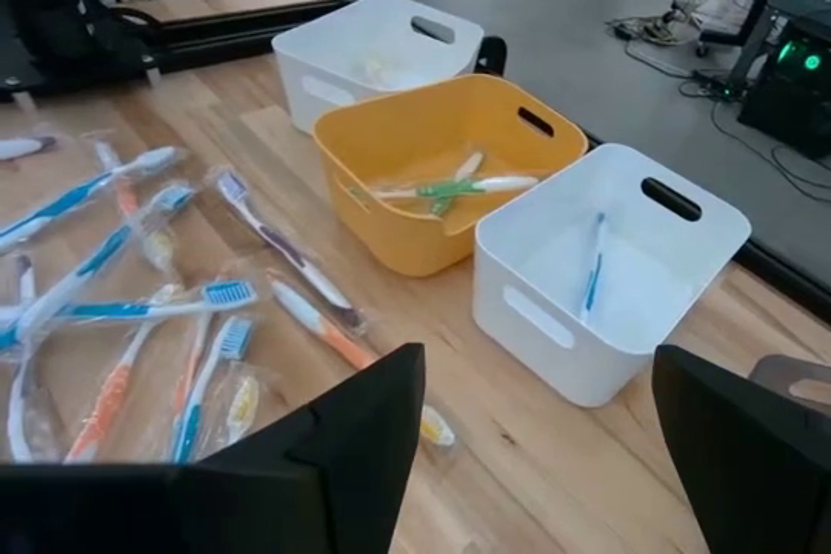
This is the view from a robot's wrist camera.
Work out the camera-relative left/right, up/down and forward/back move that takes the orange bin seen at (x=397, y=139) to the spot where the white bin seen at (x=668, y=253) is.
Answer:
right by 9.4 inches, then down by 4.0 inches, then back by 0.5 inches
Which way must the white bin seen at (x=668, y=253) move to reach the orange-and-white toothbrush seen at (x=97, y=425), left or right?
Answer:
left
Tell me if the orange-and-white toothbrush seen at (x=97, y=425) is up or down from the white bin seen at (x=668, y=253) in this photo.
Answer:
down
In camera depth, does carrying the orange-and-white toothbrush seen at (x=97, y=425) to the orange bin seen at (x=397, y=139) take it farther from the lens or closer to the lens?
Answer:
farther
